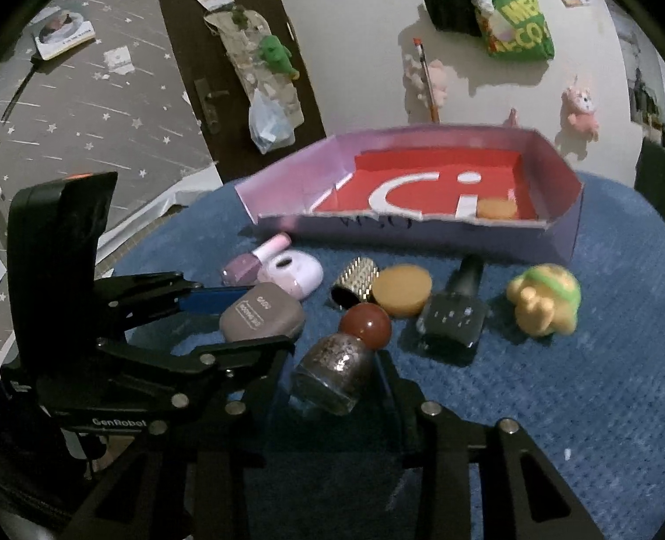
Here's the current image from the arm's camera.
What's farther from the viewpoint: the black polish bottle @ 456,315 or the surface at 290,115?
the surface at 290,115
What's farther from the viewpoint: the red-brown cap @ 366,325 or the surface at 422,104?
the surface at 422,104
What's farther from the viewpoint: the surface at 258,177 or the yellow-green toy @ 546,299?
the surface at 258,177
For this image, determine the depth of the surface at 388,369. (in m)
0.094 metres
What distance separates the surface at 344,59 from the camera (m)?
1.117 metres
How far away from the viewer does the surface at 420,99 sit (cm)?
102.7 centimetres
